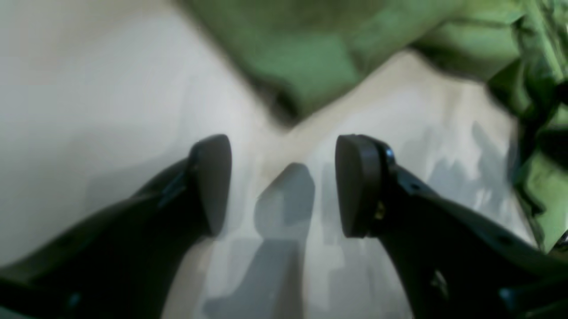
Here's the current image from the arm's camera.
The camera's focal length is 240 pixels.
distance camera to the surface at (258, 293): 113 mm
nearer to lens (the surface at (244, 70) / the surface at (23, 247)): the surface at (23, 247)
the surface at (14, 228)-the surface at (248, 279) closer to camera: the surface at (14, 228)
